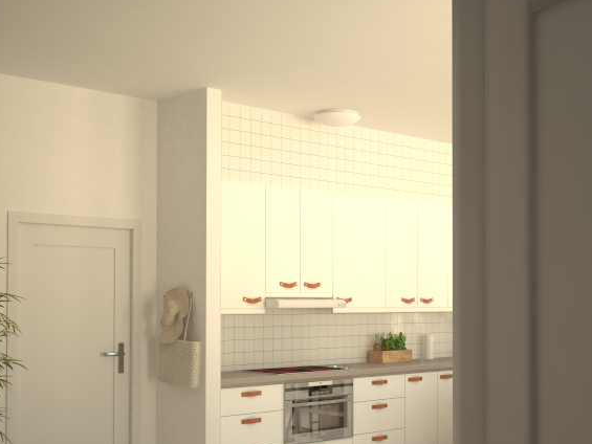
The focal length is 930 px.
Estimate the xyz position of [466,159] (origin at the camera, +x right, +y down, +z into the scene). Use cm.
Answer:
(25, -9, 135)

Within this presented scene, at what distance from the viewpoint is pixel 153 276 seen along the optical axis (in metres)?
6.72

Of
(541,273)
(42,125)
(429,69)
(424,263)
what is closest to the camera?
(541,273)

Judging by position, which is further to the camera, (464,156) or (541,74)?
(464,156)

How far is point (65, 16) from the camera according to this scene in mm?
4873

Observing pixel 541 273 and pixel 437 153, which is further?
pixel 437 153

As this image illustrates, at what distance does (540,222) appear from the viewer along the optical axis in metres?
1.17

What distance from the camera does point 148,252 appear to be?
22.0 feet

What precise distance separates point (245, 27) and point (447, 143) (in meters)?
3.80

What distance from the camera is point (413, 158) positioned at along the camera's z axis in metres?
8.10

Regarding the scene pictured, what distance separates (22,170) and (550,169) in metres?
5.41

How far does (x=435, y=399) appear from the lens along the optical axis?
7759 mm

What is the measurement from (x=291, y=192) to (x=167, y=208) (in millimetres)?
1014

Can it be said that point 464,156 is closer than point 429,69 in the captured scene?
Yes

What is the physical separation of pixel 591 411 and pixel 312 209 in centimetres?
625

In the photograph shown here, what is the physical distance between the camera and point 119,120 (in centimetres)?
663

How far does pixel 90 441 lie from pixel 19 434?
511mm

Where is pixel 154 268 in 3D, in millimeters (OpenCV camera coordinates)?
(-1004, 337, 6726)

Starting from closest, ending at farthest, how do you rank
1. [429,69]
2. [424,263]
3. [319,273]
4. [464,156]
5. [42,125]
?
[464,156]
[429,69]
[42,125]
[319,273]
[424,263]

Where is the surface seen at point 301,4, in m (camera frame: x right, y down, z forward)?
(0.03, -1.05, 4.59)

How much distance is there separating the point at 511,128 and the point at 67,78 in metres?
5.32

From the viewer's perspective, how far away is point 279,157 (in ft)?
23.3

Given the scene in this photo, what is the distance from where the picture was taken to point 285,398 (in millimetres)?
6684
